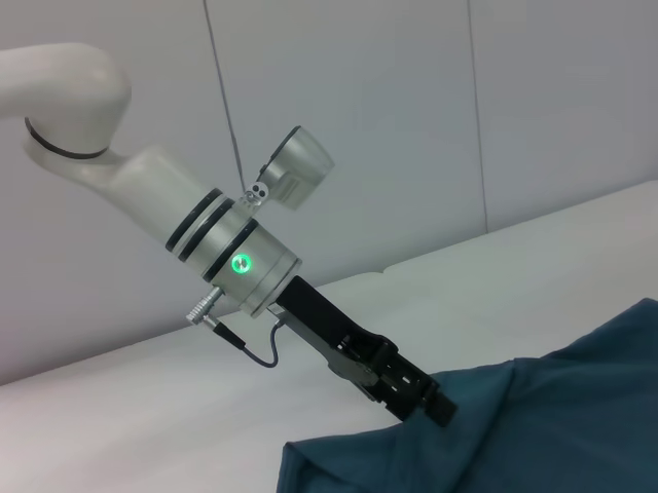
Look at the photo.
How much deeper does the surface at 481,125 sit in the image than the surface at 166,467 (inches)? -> 16
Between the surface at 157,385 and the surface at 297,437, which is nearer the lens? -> surface at 297,437
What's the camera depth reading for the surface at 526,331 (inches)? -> 26
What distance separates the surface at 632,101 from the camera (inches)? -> 41
